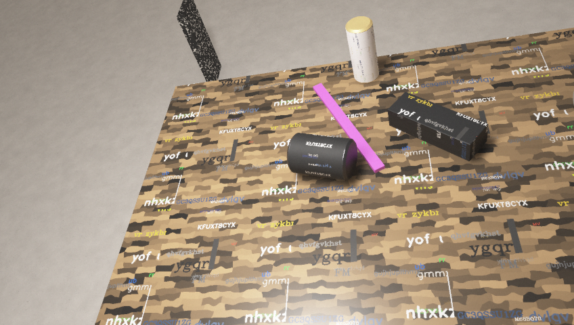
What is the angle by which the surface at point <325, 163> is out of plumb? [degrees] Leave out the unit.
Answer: 33
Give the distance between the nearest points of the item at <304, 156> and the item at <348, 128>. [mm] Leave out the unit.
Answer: 15
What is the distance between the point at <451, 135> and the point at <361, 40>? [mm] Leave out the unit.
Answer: 262
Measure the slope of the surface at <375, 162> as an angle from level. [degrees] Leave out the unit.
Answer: 1
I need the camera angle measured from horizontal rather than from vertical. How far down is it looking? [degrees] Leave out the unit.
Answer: 47
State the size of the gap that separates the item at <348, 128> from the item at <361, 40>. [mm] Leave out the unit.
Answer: 66
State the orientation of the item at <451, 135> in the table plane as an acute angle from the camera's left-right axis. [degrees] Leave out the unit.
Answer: 45
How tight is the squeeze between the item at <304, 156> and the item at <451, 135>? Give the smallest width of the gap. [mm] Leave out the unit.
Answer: 95
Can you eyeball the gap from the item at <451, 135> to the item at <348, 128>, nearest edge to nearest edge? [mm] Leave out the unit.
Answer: 58
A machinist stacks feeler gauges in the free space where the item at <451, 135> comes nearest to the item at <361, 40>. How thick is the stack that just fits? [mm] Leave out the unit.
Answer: 109
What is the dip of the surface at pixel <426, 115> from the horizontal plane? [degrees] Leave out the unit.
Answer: 0
